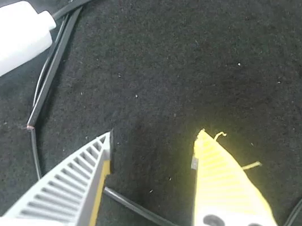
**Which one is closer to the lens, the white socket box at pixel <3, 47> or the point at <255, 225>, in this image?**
the point at <255, 225>

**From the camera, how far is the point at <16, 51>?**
about 14.8cm

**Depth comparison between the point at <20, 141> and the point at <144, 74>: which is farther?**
the point at <144, 74>

